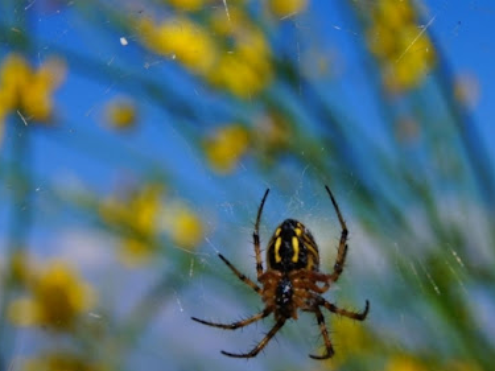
Operator: What's the distance to the spider from the camera position?
(a) 0.106m (b) 0.178m
Robot: (b) 0.178m
Operator: Tell me the distance from the viewpoint to the spot at (461, 269).
(a) 0.304m (b) 0.094m (c) 0.546m (d) 0.169m
Robot: (d) 0.169m
Operator: What's the camera depth reading for the spot at (192, 13)?
(a) 0.111m (b) 0.071m (c) 0.174m (d) 0.274m
Robot: (c) 0.174m
